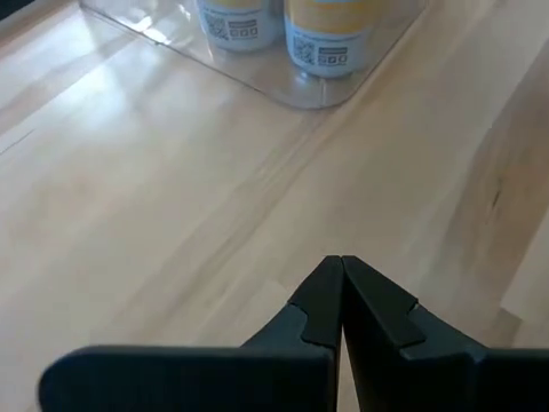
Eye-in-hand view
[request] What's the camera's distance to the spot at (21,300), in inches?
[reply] I'd estimate 7.0 inches.
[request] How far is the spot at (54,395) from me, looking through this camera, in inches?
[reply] The depth is 1.5 inches.
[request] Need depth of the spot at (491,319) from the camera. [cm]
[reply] Somewhere near 14.7 centimeters.
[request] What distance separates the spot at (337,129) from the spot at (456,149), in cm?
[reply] Straight line: 6.5 centimeters.
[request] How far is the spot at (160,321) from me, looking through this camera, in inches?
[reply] 6.5 inches.
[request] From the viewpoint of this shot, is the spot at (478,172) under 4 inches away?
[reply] no
